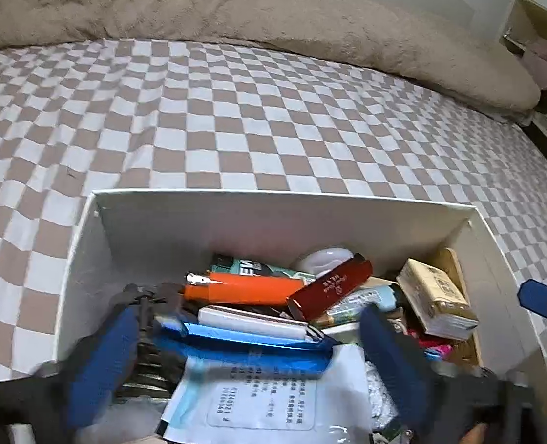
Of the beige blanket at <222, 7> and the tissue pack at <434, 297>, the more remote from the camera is the beige blanket.
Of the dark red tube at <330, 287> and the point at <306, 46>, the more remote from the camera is the point at <306, 46>.
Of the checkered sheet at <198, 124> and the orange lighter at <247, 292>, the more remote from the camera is the checkered sheet.
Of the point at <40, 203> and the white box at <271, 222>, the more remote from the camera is the point at <40, 203>.
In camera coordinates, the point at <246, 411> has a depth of 12.0cm.
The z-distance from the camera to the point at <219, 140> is 37.4cm.
